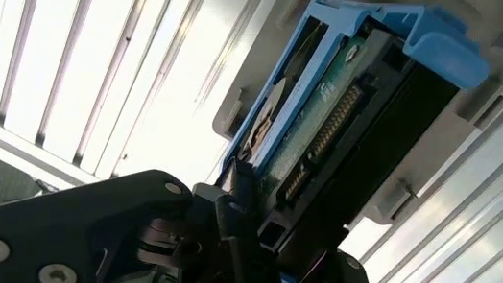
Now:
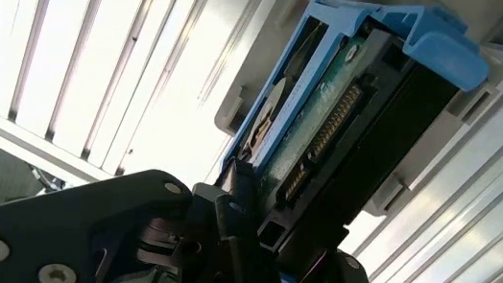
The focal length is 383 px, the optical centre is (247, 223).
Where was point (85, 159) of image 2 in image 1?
[77, 165]
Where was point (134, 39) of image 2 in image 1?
[128, 40]
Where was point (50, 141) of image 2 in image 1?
[40, 146]
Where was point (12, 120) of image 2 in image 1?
[0, 124]
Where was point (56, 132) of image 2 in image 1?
[46, 137]
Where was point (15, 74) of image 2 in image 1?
[3, 76]
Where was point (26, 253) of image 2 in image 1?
on the gripper
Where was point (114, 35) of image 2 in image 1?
[106, 34]
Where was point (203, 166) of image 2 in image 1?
[203, 169]
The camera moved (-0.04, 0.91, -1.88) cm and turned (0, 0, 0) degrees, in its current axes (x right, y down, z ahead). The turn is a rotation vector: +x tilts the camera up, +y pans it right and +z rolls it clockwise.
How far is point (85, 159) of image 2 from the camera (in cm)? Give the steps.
Match in image 1: (77, 165)
Lens distortion: small
Corrected for the turn = (77, 165) rotated by (0, 0, 0) degrees = (77, 165)
Shift in x = 77 - 85 = -8 px, too small to triangulate
Depth: about 41.4 cm
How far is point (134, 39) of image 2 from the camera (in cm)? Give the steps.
Match in image 1: (128, 40)
Lens distortion: small
Corrected for the turn = (128, 40) rotated by (0, 0, 0) degrees = (128, 40)
Shift in x = 128 - 134 = -6 px, too small to triangulate
Depth: about 34.6 cm
